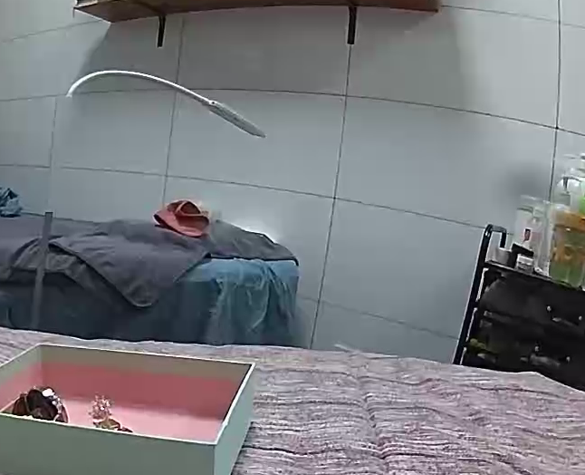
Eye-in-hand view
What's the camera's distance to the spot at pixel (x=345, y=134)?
approximately 5.1 feet
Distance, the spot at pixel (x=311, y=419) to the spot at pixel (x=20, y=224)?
approximately 4.8 feet
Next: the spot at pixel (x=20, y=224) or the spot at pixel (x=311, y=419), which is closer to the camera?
the spot at pixel (x=311, y=419)
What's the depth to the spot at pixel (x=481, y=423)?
approximately 1.5 feet
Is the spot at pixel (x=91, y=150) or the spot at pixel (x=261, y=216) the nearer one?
the spot at pixel (x=261, y=216)
